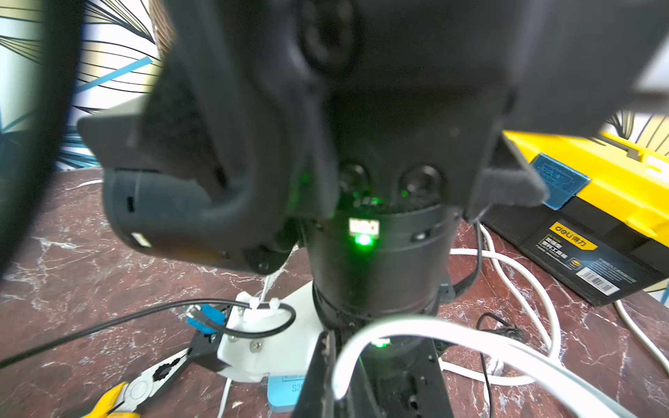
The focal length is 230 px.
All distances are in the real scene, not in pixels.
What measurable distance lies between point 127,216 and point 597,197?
1.587 ft

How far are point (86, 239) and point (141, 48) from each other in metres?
0.276

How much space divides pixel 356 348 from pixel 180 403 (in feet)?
0.774

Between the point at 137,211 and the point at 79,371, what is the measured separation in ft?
0.837

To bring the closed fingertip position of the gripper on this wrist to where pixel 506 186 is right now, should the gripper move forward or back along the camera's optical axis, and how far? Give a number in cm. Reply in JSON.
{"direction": "back", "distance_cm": 3.7}

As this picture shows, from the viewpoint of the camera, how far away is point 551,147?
0.336 m

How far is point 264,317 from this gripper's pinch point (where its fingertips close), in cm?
6.0

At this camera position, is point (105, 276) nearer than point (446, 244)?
No

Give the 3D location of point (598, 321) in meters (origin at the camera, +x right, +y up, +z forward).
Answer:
(0.400, -0.160, 0.352)

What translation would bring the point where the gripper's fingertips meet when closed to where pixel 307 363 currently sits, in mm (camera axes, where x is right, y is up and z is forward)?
(-15, -28, 31)

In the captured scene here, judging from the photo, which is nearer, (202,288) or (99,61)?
(202,288)

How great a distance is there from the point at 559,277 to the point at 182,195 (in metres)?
0.533

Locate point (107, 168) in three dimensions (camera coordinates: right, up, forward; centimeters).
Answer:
(-8.2, 1.4, 8.5)

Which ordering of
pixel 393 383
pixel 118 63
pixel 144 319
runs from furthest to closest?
pixel 118 63
pixel 144 319
pixel 393 383

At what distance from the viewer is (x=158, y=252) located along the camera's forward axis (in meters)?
0.092

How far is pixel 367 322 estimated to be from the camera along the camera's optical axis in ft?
0.281

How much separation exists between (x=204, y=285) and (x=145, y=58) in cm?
35.0

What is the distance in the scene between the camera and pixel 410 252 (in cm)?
6.3

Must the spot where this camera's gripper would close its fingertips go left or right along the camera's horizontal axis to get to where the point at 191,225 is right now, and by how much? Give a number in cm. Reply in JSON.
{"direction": "left", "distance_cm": 4.8}

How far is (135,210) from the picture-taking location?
84 millimetres

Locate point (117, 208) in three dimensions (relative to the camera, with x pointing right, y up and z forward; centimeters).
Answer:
(-7.9, 0.0, 8.5)

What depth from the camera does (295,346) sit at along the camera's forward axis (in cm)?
13.3

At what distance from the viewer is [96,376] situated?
216 millimetres

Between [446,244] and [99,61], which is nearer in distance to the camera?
[446,244]

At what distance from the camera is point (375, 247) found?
0.062 m

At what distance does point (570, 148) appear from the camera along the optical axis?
0.322 m

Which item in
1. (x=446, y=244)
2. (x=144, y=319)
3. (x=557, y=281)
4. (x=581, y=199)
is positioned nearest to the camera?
(x=446, y=244)
